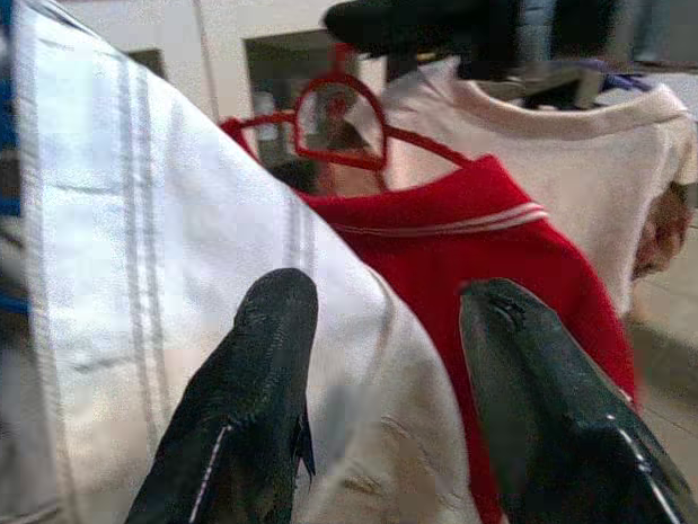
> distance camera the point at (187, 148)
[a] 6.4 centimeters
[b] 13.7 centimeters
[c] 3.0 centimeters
b
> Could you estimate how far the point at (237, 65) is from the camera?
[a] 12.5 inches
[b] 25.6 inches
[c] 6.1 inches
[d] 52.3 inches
b
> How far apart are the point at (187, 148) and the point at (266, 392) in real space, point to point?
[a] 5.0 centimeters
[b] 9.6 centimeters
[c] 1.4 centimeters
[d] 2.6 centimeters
b
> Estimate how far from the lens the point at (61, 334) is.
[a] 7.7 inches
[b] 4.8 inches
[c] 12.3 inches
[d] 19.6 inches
b
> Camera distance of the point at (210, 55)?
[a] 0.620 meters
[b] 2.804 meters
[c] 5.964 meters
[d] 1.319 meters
a
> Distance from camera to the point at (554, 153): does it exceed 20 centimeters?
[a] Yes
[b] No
a
